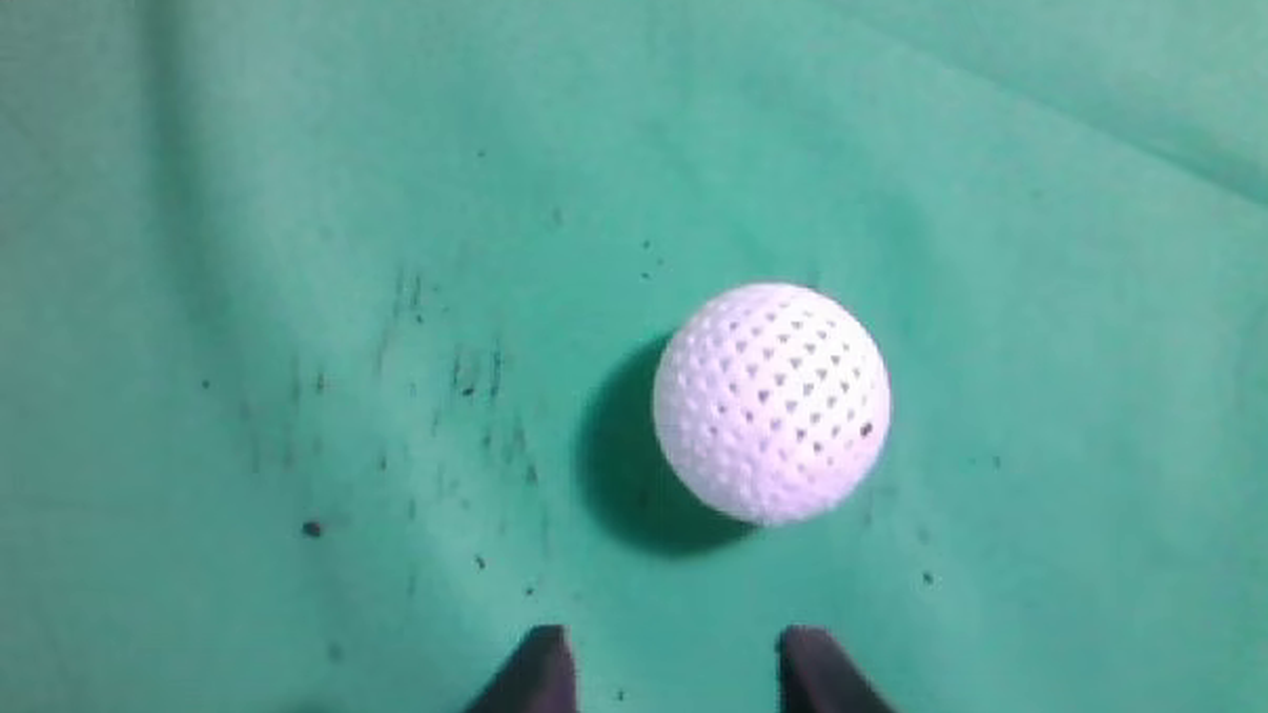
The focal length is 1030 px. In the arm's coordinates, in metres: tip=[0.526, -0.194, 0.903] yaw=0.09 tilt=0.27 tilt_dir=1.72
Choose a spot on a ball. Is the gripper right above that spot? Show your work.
Ball: pixel (772, 398)
Spot straight below the gripper: (667, 470)
Error right in the picture ≈ 0.017 m
Error up in the picture ≈ 0.020 m
Picture right, in the arm's axes = (cos(yaw), sin(yaw)) = (cos(0.09), sin(0.09)) = (0.996, 0.090)
Picture up, in the arm's axes = (-sin(yaw), cos(yaw)) = (-0.090, 0.996)
Move = error right * picture right + error up * picture up = 0.017 * (0.996, 0.090) + 0.020 * (-0.090, 0.996) = (0.015, 0.021) m
Goal = tip + move = (0.526, -0.194) + (0.015, 0.021) = (0.541, -0.173) m
Length of the move = sqrt(0.015^2 + 0.021^2) = 0.026 m
Lined up (within 0.02 m)? 0.026 >= 0.02, so no
